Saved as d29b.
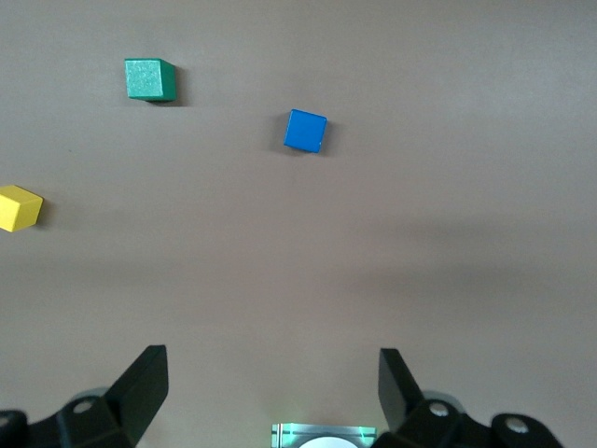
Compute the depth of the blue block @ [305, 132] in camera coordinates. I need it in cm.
49.4 cm
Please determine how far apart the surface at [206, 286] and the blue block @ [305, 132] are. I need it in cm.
30.4 cm
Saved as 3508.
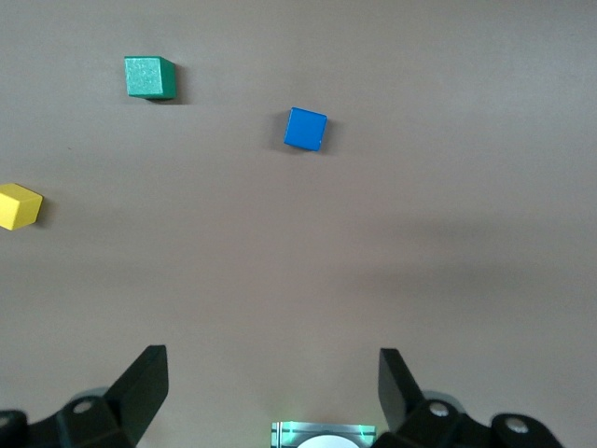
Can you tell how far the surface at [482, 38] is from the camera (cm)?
50.4 cm
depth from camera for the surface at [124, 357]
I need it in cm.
64.4 cm
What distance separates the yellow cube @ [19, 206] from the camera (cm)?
51.9 cm
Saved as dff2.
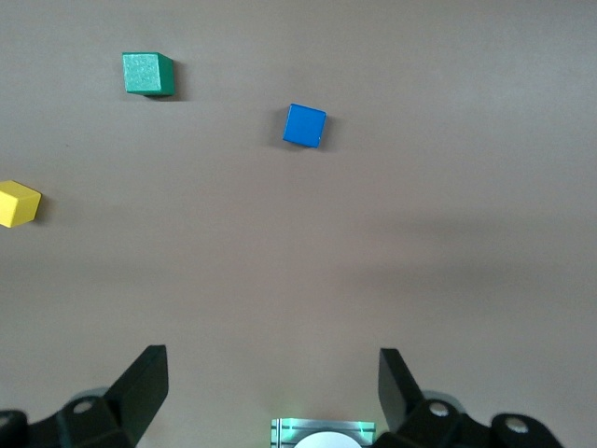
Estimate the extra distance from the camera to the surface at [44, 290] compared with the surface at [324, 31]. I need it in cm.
11.0 cm
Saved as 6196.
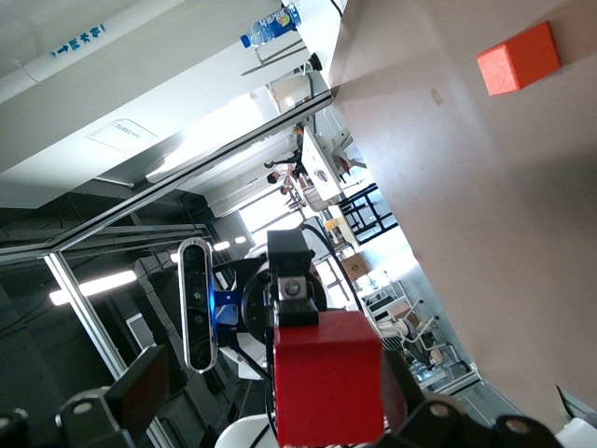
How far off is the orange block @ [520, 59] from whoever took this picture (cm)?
35.0 cm
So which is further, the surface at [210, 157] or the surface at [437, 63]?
the surface at [210, 157]
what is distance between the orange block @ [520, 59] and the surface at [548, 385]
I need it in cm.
73.9 cm
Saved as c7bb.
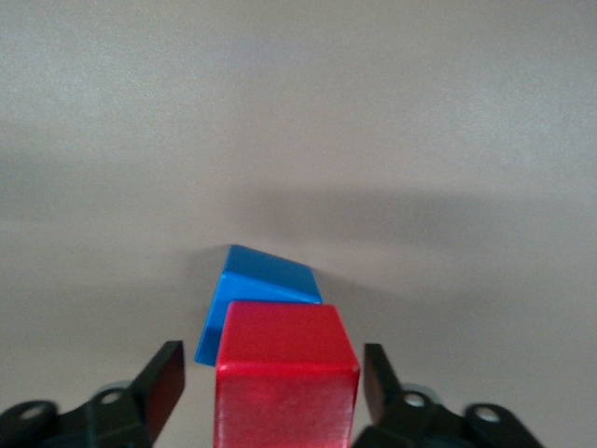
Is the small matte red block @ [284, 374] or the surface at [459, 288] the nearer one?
the small matte red block @ [284, 374]
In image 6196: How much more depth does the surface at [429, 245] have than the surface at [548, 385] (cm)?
30.1 cm
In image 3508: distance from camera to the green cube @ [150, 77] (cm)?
47.4 cm
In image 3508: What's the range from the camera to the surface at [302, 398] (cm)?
66.4 cm
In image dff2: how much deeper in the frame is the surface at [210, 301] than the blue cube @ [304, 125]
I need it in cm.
12.4 cm
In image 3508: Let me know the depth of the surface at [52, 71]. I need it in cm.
51.9 cm
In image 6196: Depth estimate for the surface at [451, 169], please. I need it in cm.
69.5 cm
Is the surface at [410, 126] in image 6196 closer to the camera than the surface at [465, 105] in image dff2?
no
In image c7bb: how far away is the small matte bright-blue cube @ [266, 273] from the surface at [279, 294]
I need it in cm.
1.8 cm
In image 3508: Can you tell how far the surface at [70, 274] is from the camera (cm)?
60.3 cm
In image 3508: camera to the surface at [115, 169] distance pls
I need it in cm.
55.6 cm
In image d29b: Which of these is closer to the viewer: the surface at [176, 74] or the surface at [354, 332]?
the surface at [176, 74]
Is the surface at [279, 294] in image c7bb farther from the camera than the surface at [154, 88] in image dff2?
no
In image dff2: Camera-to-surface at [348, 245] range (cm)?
58.6 cm
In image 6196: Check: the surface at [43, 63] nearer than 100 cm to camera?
no
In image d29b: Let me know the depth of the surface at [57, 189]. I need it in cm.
56.5 cm
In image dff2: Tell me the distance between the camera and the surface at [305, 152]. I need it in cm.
54.6 cm
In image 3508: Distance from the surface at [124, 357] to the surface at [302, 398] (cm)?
33.1 cm
